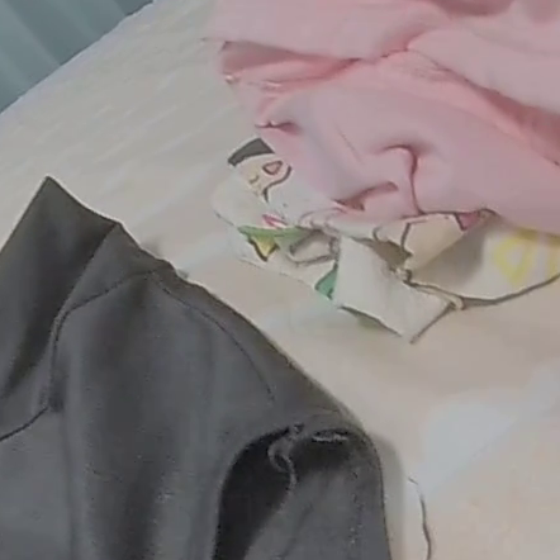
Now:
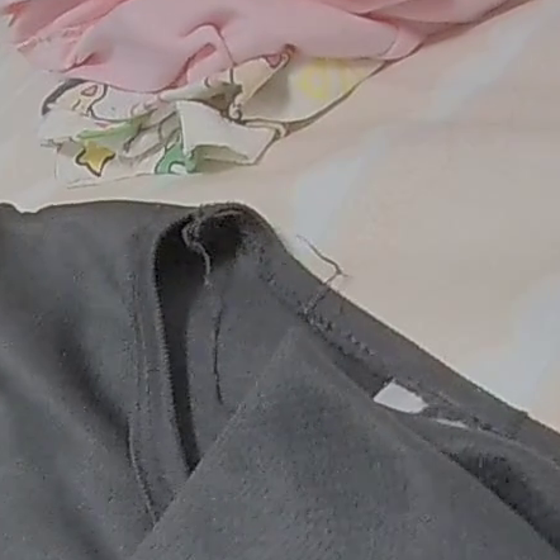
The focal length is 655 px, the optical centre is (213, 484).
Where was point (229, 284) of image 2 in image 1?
[313, 511]
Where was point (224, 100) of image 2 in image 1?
[394, 255]
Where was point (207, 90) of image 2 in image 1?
[377, 237]
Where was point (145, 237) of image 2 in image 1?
[233, 434]
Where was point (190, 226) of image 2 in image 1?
[282, 442]
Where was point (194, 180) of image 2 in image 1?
[339, 334]
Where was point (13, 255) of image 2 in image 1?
[144, 338]
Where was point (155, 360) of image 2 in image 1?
out of view
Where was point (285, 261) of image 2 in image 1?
[376, 521]
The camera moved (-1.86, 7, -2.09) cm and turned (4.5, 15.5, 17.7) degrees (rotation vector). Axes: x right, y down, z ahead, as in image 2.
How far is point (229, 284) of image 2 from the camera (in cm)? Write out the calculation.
Same point in image 1: (313, 511)
Lens distortion: small
Without the rotation = (313, 511) rotated by (-4.5, -15.5, -17.7) degrees = (149, 558)
Shift in y = 558 - 284 = 274 px
Pixels from centre = 558 - 484 = 74 px
Depth = (focal length * move down - pixels from centre * move ahead) / shift = (655 * 7 - 74 * (-2.09)) / 274 = (4585 - (-154.66)) / 274 = 4739.66 / 274 = 17.3 cm
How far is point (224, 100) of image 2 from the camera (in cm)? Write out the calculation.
Same point in image 1: (394, 255)
Lens distortion: too large to triangulate
Estimated depth ~ 18.8 cm
